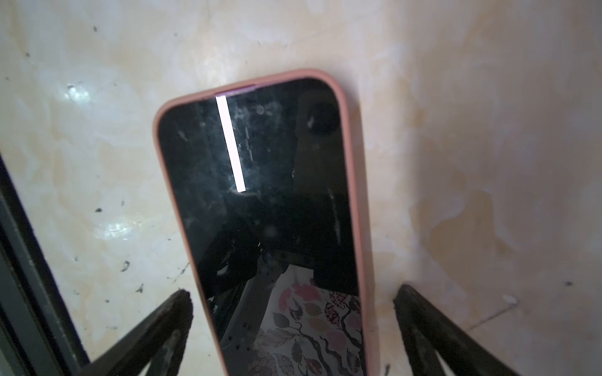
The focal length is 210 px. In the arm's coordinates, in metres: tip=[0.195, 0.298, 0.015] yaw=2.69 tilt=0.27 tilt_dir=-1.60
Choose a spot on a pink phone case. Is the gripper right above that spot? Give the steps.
Pink phone case: at (353, 195)
Spot straight below the gripper: (289, 298)
Offset right in the picture ≈ 0.025 m
Offset up in the picture ≈ 0.047 m
Picture right, in the arm's axes = (cos(yaw), sin(yaw)) = (cos(2.69), sin(2.69)) = (-0.900, 0.436)
Picture up, in the arm's axes = (-sin(yaw), cos(yaw)) = (-0.436, -0.900)
Move = offset right × picture right + offset up × picture up = 0.025 × (-0.900, 0.436) + 0.047 × (-0.436, -0.900) = (-0.043, -0.031) m
Goal = tip + move = (0.195, 0.298) + (-0.043, -0.031) = (0.152, 0.267) m
Length of the move = √((-0.043)² + (-0.031)²) = 0.053 m
Lined up (within 0.02 m)? 0.053 ≥ 0.02, so no
